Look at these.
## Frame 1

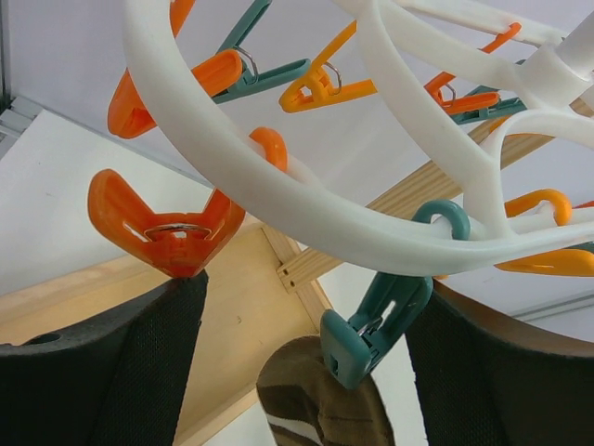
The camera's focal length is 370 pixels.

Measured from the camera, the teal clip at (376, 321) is 4.5 inches away.
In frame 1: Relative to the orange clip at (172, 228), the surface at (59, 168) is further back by 15.0 inches.
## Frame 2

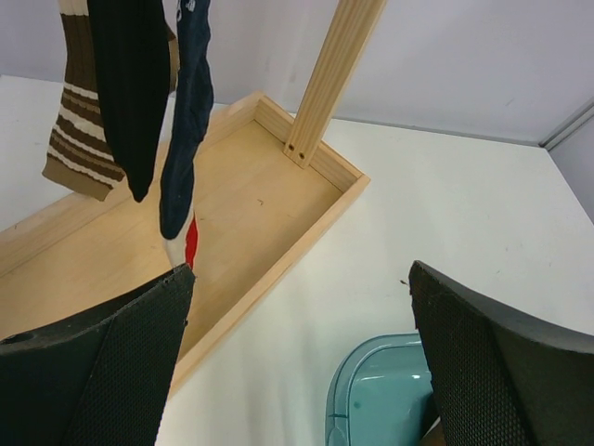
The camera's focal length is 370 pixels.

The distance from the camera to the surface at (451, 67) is 26.3 inches.
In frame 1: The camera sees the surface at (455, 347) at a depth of 3.5 inches.
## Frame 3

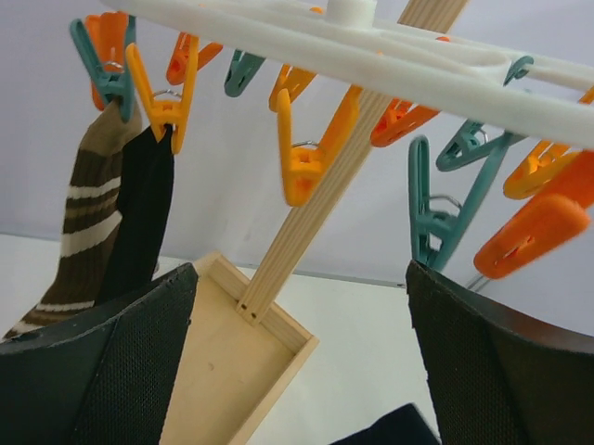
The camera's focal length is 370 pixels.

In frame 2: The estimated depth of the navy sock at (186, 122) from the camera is 7.2 inches.
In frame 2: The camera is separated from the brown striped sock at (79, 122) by 12.7 inches.
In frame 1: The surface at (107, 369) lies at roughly 2.9 inches from the camera.
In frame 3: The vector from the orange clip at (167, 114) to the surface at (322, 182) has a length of 11.3 inches.
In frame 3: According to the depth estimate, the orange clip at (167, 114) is 7.0 inches from the camera.
